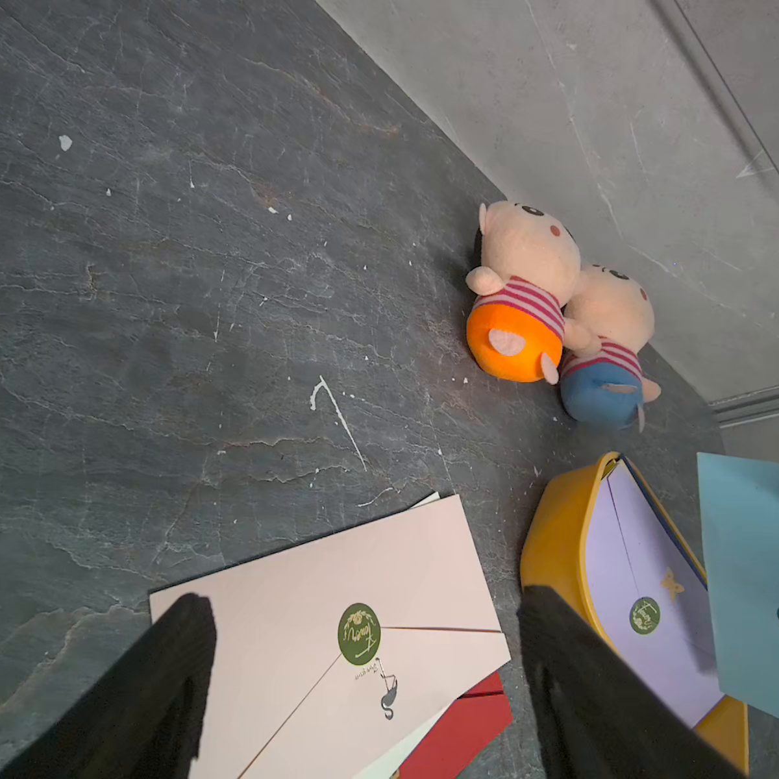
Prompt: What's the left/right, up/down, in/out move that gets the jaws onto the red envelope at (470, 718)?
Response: Right by 2.8 inches, then down by 9.3 inches, then forward by 3.9 inches.

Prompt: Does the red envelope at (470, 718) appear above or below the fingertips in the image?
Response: Below.

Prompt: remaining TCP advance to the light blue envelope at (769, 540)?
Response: 6.0 inches.

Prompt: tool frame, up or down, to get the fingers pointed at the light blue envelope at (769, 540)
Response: Down.

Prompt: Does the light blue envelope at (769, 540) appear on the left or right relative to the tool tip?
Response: Right.

